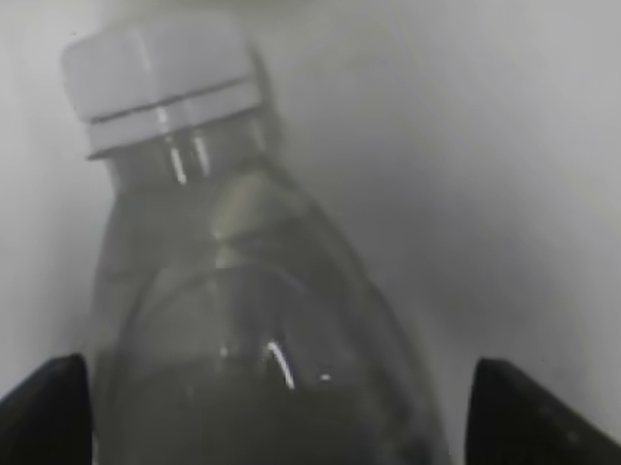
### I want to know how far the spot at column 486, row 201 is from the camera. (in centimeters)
16.1 cm

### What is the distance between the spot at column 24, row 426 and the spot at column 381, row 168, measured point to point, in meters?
0.092 m

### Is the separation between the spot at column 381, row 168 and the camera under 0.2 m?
Yes

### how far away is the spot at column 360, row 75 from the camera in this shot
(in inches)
6.0 in

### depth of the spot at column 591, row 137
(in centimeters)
16.1 cm

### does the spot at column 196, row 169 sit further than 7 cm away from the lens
Yes

